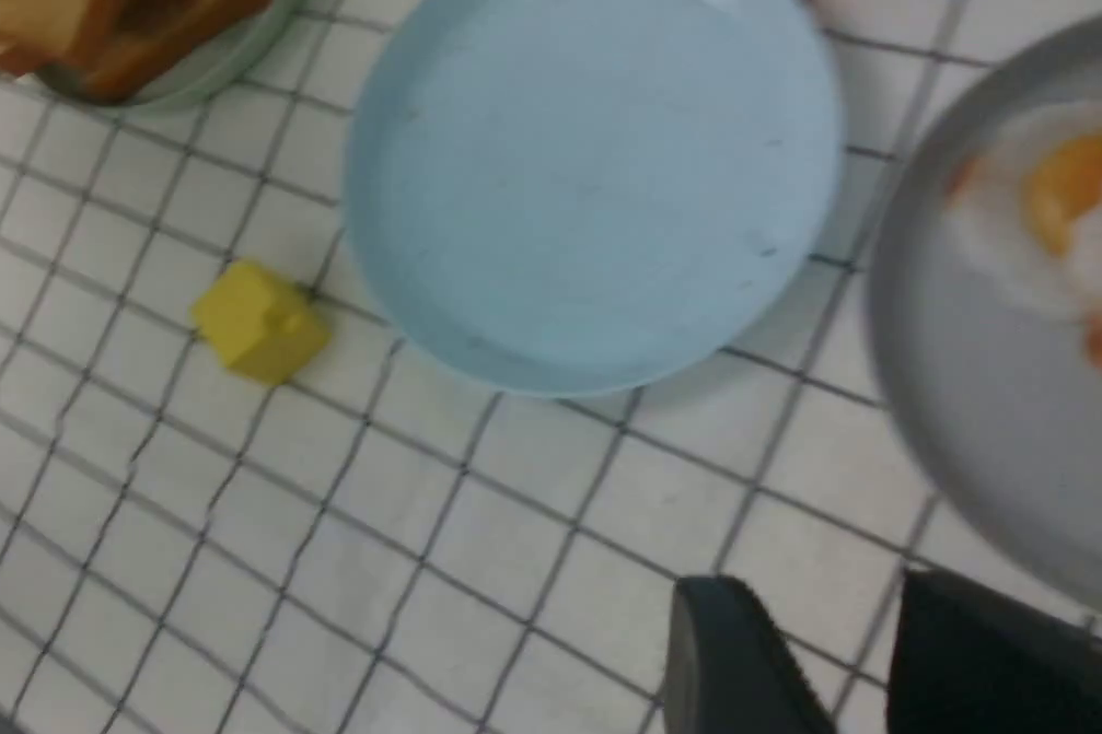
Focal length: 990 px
Q: Horizontally in the photo, is the path from the white grid-lined cloth at (306, 583) to the light-blue plate at (599, 138) to the right or to the left?
A: right
Q: Does the yellow block at (263, 329) come in narrower than 3 cm? Yes or no?
A: no
Q: When the white grid-lined cloth at (306, 583) is moved to the light-blue plate at (599, 138), is the motion up or down in the image?
A: up
Q: Compared with the yellow block at (263, 329), is the light-blue plate at (599, 138) further right or left in the photo?
A: right
Q: To bring the light-blue plate at (599, 138) over to the yellow block at (263, 329), does the robot need to move it down or up in the image?
A: down
